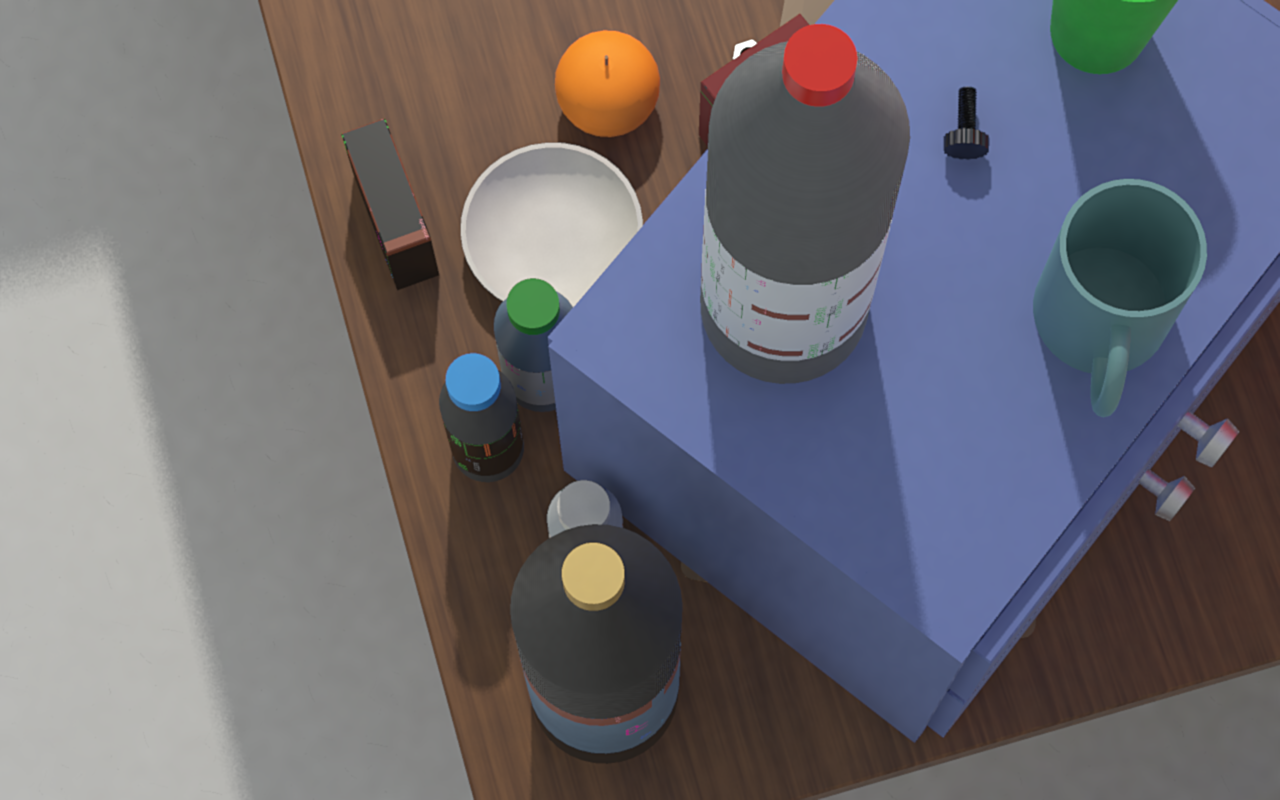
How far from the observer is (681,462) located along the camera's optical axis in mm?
1364

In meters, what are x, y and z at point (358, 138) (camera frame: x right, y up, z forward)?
(-0.171, 0.159, 1.580)

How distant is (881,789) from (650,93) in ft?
2.932

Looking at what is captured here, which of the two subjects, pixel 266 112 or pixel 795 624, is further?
pixel 266 112

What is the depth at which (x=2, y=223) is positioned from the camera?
2459 millimetres

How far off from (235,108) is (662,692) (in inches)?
48.73

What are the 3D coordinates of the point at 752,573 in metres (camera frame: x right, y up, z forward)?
(0.063, -0.098, 1.466)

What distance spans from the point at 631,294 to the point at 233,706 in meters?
1.078

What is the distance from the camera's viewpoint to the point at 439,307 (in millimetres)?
1622

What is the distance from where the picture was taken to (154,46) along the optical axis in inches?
98.84

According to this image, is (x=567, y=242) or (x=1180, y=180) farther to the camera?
(x=567, y=242)

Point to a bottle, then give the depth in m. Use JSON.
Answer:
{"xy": [599, 641], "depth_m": 1.288}

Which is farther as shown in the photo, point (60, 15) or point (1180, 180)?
point (60, 15)

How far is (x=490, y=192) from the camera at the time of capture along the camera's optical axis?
162.7 cm

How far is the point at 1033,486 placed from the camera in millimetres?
1332

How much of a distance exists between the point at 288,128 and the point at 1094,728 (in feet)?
3.076

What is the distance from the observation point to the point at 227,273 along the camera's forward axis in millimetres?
2443

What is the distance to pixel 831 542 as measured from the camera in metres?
1.324
